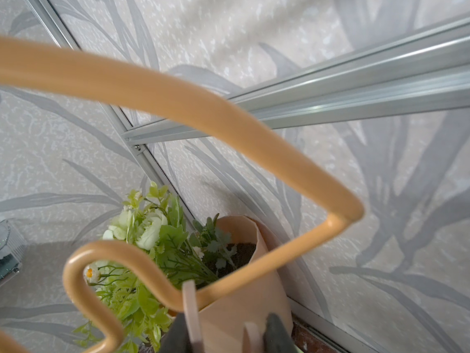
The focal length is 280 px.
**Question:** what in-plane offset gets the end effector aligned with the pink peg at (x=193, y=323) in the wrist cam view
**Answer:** Shift 1.0 centimeters left and 1.1 centimeters up.

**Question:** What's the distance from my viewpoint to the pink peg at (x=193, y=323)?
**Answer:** That's 8.3 centimeters.

